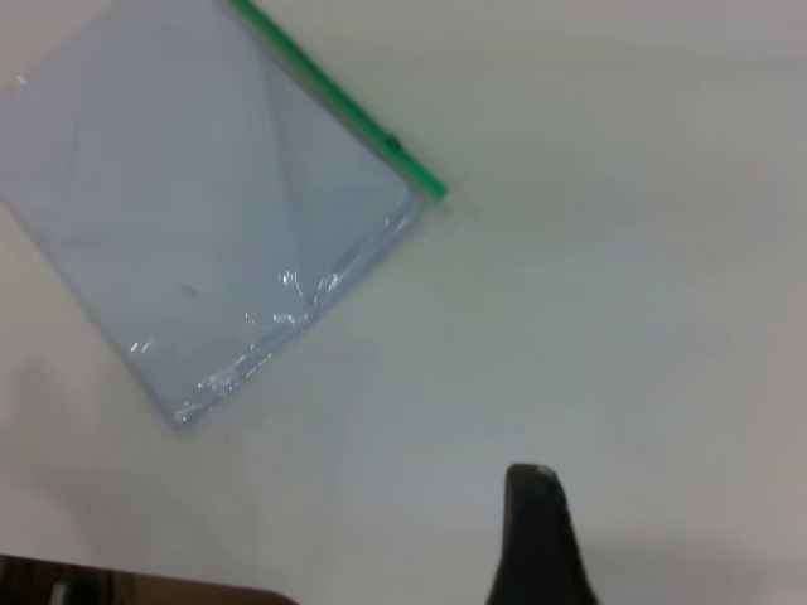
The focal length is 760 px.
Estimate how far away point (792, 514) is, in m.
0.430
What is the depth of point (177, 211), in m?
0.540
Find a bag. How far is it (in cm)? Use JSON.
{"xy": [201, 213], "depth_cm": 53.7}
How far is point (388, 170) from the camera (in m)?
0.525
